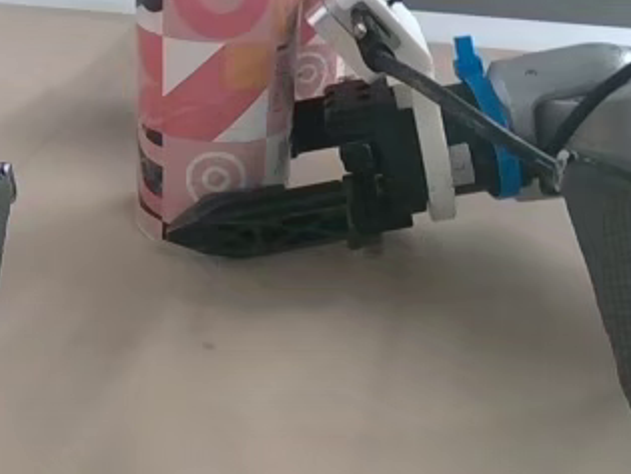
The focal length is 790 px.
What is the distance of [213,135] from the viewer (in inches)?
11.67

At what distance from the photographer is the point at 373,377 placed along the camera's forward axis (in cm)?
27.3

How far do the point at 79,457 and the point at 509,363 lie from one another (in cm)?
14.7

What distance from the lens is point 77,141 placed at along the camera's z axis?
408 millimetres

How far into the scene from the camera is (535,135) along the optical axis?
309 millimetres

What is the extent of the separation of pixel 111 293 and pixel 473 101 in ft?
0.509

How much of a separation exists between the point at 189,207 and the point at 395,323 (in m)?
0.091

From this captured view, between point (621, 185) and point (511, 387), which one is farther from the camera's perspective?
point (511, 387)

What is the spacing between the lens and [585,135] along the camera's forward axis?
0.990 ft

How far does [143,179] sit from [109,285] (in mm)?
48

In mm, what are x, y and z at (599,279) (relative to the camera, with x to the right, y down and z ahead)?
(34, 5, 102)

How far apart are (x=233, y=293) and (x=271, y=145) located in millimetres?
60

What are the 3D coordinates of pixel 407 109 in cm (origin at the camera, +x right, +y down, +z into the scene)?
(3.4, -4.8, 29.5)

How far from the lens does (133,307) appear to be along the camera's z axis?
0.956ft

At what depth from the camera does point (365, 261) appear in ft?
1.093

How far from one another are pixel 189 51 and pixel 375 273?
0.383ft

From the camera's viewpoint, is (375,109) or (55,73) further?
(55,73)

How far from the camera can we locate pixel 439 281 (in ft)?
1.063

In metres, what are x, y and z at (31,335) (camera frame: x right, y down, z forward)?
(-0.100, 0.035, 0.271)

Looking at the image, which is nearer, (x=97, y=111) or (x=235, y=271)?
(x=235, y=271)

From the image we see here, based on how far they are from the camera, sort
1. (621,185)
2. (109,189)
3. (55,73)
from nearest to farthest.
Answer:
(621,185), (109,189), (55,73)

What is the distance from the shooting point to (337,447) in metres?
0.245

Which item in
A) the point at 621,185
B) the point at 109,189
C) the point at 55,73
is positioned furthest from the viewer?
the point at 55,73
